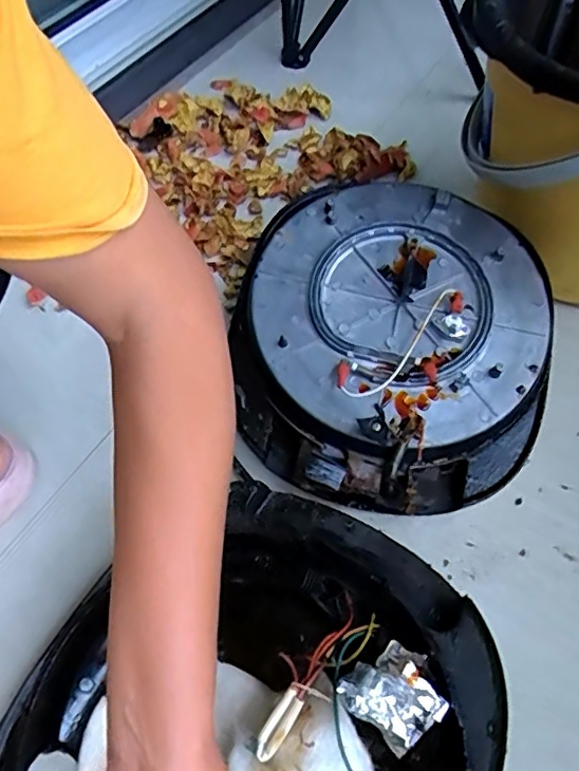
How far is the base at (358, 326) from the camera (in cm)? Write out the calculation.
Opposite edges: (390, 181), (390, 515)
Real span ≈ 31.1 cm
Span in the image = 515 - 181 = 334 px
Focal length ≈ 600 px
Depth = focal length * real span / span in the image = 600 * 31.1 / 334 = 55.9 cm
